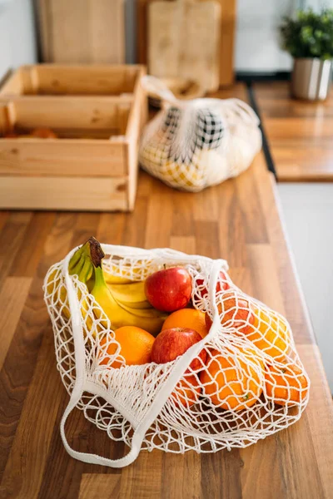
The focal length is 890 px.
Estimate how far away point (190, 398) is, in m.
1.226
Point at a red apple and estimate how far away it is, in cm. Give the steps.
Position in the image: (176, 346)
Edge pixels: (152, 345), (205, 350)
Apparent size = √((205 - 152)² + (350 - 345)²) = 53 px
Physical size ≈ 7.3 cm
Depth = focal length · physical size / apparent size = 890 · 7.3 / 53 = 122.6 cm
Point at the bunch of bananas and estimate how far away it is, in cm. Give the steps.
Position in the image: (108, 293)
Edge pixels: (68, 265), (160, 329)
Apparent size = √((160 - 68)² + (329 - 265)²) = 112 px
Physical size ≈ 16.9 cm
Depth = focal length · physical size / apparent size = 890 · 16.9 / 112 = 134.3 cm
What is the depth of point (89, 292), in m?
1.328
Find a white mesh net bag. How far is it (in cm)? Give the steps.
Position in the image: (189, 384)
Edge pixels: (54, 334), (306, 397)
Apparent size = √((306 - 54)² + (397 - 334)²) = 260 px
Physical size ≈ 36.6 cm
Depth = focal length · physical size / apparent size = 890 · 36.6 / 260 = 125.3 cm
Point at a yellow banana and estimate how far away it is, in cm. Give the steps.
Position in the image: (83, 275)
Edge pixels: (64, 316), (90, 238)
Apparent size = √((90 - 64)² + (316 - 238)²) = 82 px
Physical size ≈ 12.1 cm
Depth = focal length · physical size / apparent size = 890 · 12.1 / 82 = 131.3 cm
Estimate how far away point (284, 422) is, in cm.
126.5
